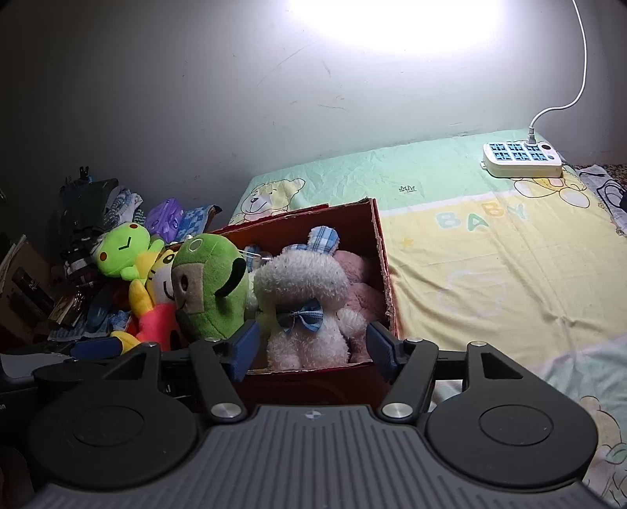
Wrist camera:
Query: Find the distance between the power strip @ x=523, y=156 and the camera. Reply in plain English.
Result: The scene depth at the power strip @ x=523, y=156 is 0.437m.
Query: Of the two, the white bear @ x=306, y=309 and the point at x=561, y=187, which is closest to the camera? Reply in plain English.
Result: Looking at the white bear @ x=306, y=309 and the point at x=561, y=187, what sits nearer the lens is the white bear @ x=306, y=309.
Query: Range to the pink plush @ x=361, y=282? Reply in plain English.
Result: The pink plush @ x=361, y=282 sits 0.295m from the camera.
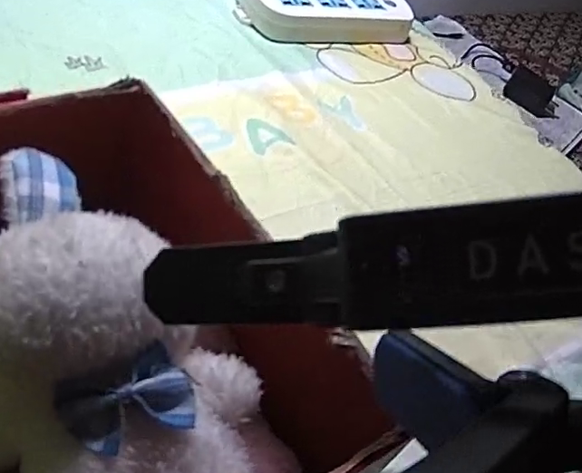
Query: Find the distance between the white bunny @ x=53, y=292 and the camera. Reply in plain English.
Result: The scene depth at the white bunny @ x=53, y=292 is 0.169m.
Query: Of the two, the white power strip @ x=325, y=2 and the red cardboard box @ x=198, y=165, which is closest to the camera? Reply in plain English.
Result: Looking at the white power strip @ x=325, y=2 and the red cardboard box @ x=198, y=165, what sits nearer the lens is the red cardboard box.
Query: Range to the point at x=268, y=208? Reply in plain English.
Result: The point at x=268, y=208 sits 0.442m from the camera.
